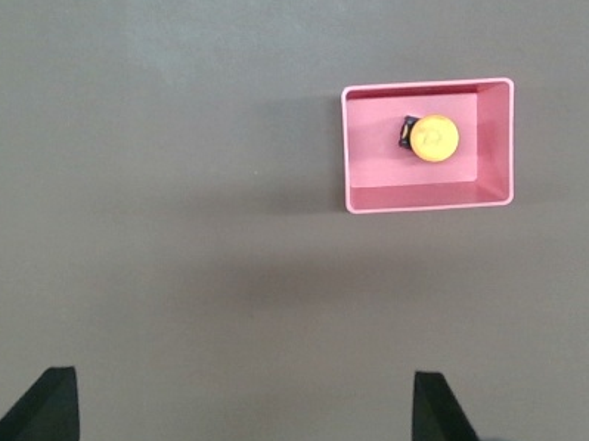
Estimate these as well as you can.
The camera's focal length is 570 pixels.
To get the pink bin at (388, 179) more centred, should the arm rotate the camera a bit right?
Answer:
Yes.
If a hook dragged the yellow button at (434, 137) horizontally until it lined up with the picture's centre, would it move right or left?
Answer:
Left.
